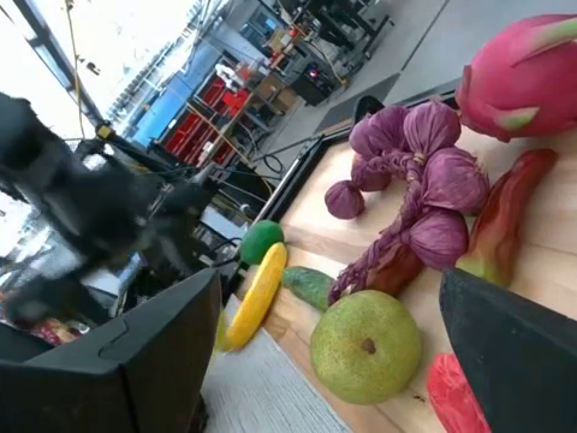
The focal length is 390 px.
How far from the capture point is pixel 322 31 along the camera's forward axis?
3.378m

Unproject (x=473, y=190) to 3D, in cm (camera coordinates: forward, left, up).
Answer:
(27.0, -12.8, 1.8)

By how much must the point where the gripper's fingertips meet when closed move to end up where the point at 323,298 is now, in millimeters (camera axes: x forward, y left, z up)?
(283, -23, -64)

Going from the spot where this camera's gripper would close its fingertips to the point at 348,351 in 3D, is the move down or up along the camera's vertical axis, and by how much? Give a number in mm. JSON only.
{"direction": "down", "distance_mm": 73}

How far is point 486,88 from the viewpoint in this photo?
267 millimetres

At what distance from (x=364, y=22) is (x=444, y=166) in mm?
3451

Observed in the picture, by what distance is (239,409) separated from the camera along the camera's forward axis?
44.3 centimetres

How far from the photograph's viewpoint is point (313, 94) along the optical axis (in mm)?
3549

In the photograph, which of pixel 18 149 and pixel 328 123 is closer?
pixel 18 149

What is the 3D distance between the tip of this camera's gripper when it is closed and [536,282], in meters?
0.192

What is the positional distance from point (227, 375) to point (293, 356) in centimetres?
15.1

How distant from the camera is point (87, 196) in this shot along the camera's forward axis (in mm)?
317

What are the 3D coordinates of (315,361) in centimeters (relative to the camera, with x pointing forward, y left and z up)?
(28.3, -2.0, -10.4)

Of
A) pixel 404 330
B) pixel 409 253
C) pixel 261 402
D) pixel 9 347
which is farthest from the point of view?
pixel 9 347

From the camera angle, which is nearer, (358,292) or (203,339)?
(203,339)

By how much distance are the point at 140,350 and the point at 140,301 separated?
3.326 feet

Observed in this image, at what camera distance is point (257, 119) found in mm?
4245

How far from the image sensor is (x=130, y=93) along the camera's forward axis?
3873 mm

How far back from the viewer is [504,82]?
25.4cm

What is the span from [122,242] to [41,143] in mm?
98

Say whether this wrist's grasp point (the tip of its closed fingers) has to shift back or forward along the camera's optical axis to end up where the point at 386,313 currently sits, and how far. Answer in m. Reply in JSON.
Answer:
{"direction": "forward", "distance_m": 0.162}

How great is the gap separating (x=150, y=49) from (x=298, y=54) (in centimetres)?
151.0

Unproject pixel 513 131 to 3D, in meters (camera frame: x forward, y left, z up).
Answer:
(0.268, -0.156, 0.059)

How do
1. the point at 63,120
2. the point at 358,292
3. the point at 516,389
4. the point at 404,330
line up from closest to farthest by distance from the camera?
the point at 516,389 → the point at 404,330 → the point at 358,292 → the point at 63,120

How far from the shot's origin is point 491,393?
0.082m

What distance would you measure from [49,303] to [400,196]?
34.7 centimetres

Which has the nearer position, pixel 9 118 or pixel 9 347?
pixel 9 118
